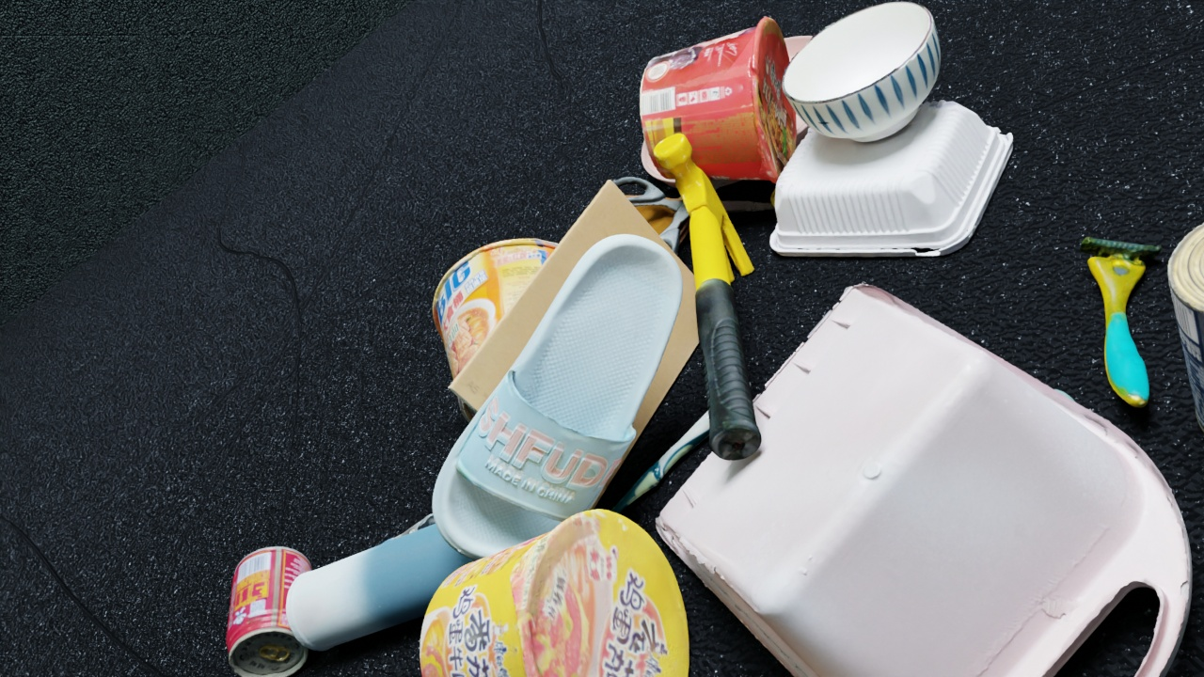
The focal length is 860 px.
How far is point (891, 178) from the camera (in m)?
0.664
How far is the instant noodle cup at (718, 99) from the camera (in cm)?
75.6
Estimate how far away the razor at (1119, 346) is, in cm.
50.0
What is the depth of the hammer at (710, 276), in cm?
63.5
